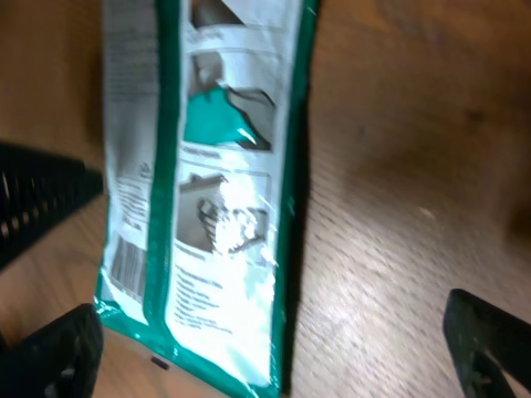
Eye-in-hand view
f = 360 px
tool-frame planar end effector move to the packet seen at (206, 56) ... left: 25 mm, up: 62 mm
axial distance tip to the packet seen at (206, 56) ... 93 mm
the barcode seen at (129, 258) forward offset from the fingertips along the gripper's axis ... 93 mm
the barcode seen at (129, 258) offset from gripper (L/R) ... left: 74 mm
